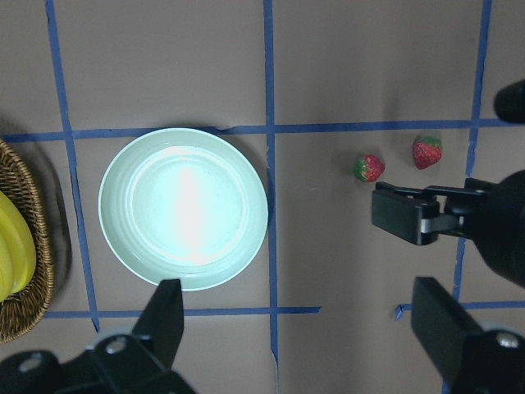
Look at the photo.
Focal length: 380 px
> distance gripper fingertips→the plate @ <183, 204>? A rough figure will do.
0.33m
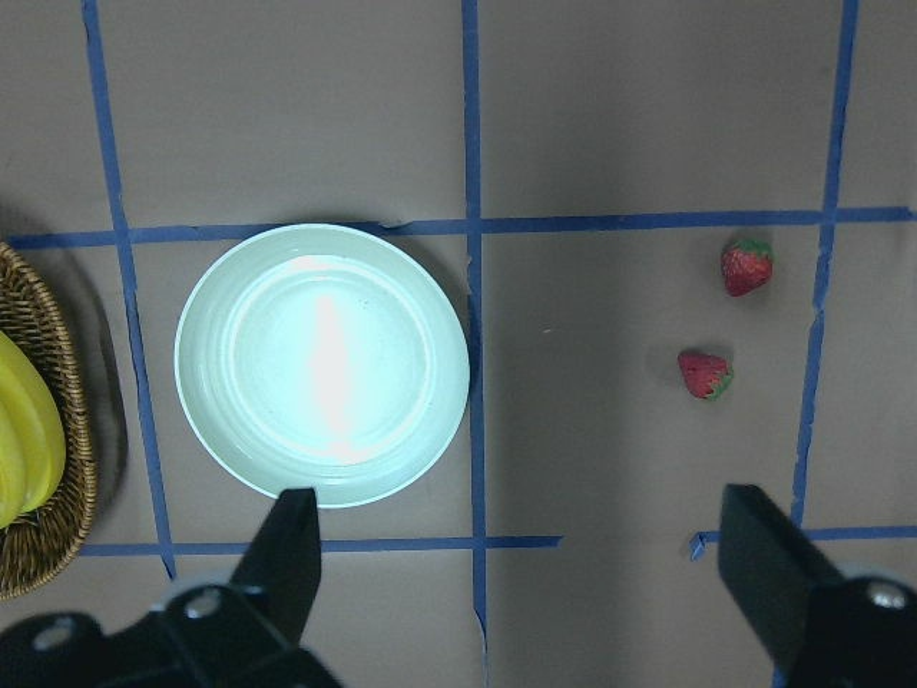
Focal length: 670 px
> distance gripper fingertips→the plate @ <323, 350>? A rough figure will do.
0.33m
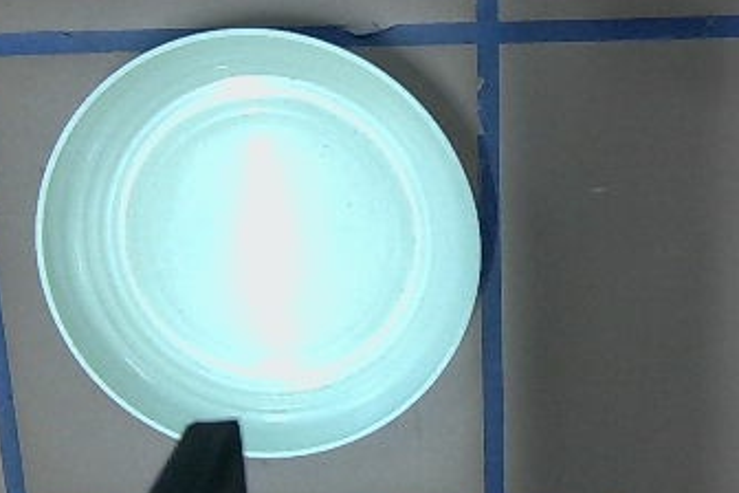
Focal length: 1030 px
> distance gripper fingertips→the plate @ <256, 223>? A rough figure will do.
0.33m
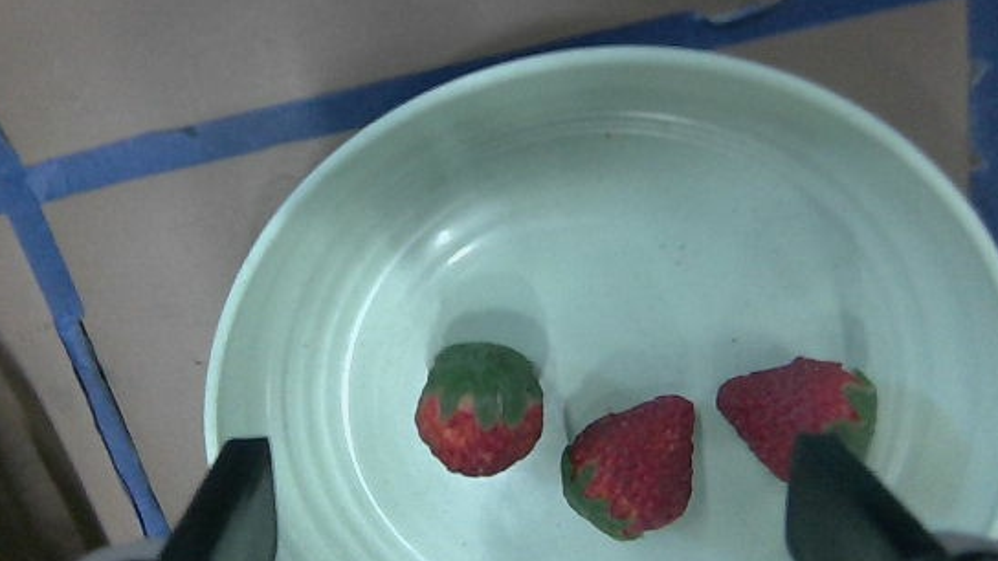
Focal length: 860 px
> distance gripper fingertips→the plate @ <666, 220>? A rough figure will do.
0.07m
